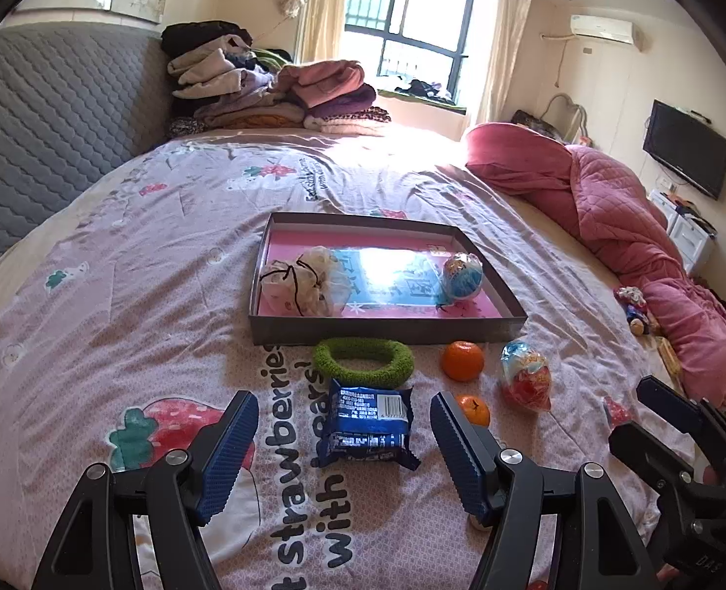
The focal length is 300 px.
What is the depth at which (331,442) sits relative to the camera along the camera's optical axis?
18.4cm

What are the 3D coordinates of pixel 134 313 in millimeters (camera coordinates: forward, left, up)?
(254, 241, -15)

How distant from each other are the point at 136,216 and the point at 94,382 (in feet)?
1.141

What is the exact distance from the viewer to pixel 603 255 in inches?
25.20

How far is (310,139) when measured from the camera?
2.816 feet

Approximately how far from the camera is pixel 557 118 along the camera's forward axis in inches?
98.88

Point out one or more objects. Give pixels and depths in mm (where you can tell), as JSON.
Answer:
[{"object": "blue-and-white wrapped egg", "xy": [460, 275], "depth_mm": 338}, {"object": "green fuzzy ring", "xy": [362, 361]}, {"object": "blue snack packet", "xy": [369, 424], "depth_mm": 195}, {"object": "pale drawstring pouch", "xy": [298, 285], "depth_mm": 280}, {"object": "bedspread", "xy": [105, 323], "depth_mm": 232}, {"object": "tray", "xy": [381, 331], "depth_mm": 282}]

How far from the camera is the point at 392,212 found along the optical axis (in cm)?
55.6

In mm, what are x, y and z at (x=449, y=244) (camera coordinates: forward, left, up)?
(489, -144, 86)

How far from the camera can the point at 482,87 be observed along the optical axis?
7.533 feet

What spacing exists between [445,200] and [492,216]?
0.389ft

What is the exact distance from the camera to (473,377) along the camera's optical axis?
0.264 m

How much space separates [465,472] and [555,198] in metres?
0.960

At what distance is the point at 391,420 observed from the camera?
7.81 inches

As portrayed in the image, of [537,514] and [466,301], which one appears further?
[466,301]

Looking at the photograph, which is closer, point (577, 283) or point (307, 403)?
point (307, 403)

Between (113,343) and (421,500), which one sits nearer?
(421,500)

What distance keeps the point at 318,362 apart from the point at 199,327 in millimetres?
131
